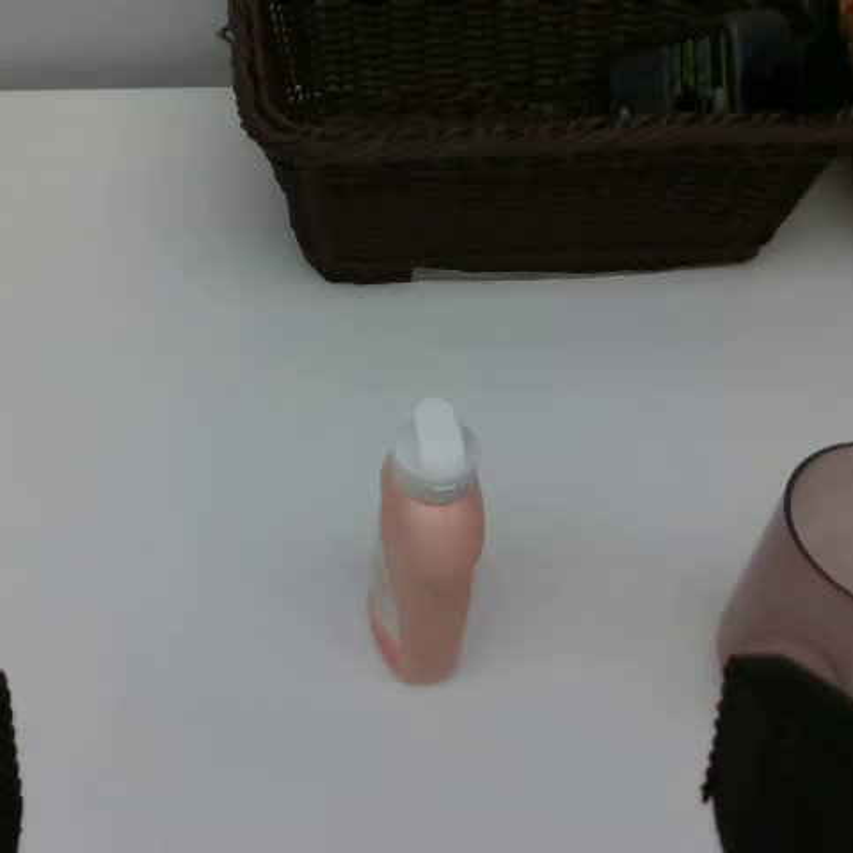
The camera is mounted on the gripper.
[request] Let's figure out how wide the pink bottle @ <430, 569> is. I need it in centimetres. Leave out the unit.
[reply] 3.6
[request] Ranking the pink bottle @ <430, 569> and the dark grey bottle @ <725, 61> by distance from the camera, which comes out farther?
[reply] dark grey bottle
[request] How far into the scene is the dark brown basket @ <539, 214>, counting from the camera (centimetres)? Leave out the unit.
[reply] 49.7
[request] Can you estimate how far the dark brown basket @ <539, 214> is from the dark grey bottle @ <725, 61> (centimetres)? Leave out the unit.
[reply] 10.6
